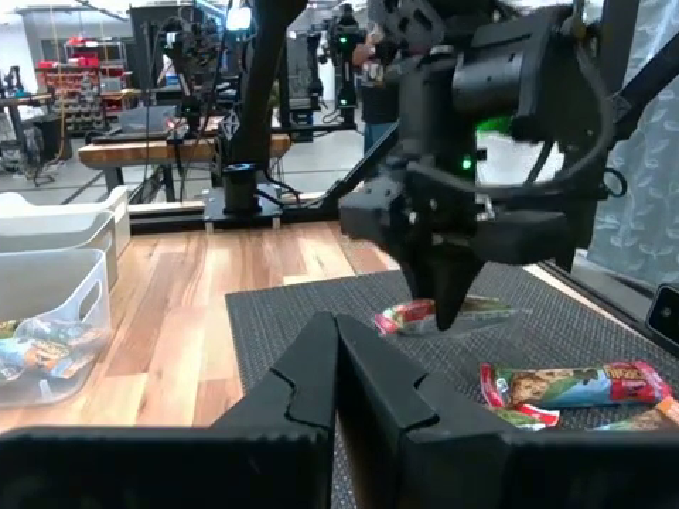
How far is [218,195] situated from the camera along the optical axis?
0.837 meters

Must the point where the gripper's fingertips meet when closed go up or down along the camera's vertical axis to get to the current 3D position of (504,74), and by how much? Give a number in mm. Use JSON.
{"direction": "up", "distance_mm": 120}

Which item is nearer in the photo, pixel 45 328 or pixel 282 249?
pixel 45 328

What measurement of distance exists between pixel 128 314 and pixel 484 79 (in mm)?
417

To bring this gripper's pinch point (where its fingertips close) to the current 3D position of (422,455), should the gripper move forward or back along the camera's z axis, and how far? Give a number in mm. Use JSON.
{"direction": "back", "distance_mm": 55}

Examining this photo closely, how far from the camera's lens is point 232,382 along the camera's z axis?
0.376 m

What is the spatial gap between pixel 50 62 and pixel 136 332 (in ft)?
14.194

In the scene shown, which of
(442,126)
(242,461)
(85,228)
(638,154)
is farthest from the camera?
(638,154)

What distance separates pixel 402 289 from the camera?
53.6 cm

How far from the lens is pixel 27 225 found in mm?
547

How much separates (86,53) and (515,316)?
14.136 ft

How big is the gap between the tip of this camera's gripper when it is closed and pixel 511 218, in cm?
22.3

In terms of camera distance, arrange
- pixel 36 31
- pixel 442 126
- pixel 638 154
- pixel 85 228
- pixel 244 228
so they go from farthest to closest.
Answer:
pixel 36 31
pixel 638 154
pixel 244 228
pixel 85 228
pixel 442 126

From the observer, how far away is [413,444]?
0.187ft

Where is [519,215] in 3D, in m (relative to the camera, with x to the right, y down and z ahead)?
(0.114, -0.025, 0.303)

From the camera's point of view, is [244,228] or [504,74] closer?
[504,74]

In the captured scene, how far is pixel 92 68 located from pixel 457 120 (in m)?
4.248

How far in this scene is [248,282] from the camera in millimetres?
562

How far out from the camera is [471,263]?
0.333m

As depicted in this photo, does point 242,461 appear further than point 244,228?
No

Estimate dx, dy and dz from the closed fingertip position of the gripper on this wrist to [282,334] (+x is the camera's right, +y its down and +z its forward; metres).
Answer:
(-0.057, 0.058, 0.336)

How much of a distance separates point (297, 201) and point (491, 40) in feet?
1.827

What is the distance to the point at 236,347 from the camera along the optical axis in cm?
42.4

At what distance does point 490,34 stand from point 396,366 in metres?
0.261

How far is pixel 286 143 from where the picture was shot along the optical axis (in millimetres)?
1840

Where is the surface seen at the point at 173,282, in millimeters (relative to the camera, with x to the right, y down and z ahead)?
(-211, 35, 564)

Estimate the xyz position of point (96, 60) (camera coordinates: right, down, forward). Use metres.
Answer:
(-2.031, -1.630, 3.659)
